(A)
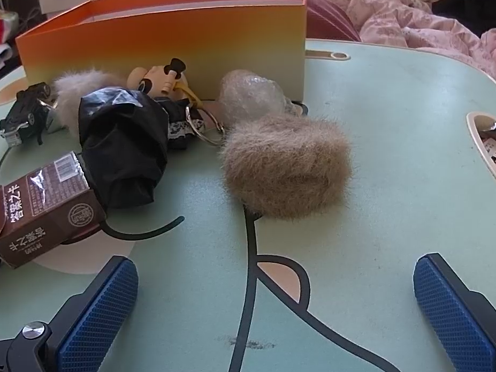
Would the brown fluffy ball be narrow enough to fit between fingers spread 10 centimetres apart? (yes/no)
yes
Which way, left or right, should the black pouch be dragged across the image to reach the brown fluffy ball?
right
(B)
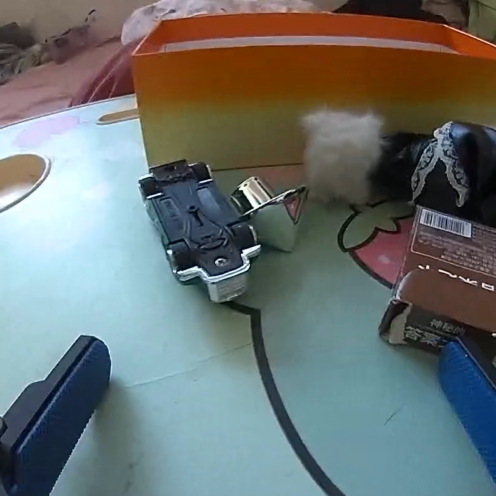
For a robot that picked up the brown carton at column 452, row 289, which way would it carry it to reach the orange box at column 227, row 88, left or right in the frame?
left
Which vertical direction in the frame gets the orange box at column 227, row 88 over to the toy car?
down
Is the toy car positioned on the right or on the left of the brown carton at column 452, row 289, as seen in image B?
left
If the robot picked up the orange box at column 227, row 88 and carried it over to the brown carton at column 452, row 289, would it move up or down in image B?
down
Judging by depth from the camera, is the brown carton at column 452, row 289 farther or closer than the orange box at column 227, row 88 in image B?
closer
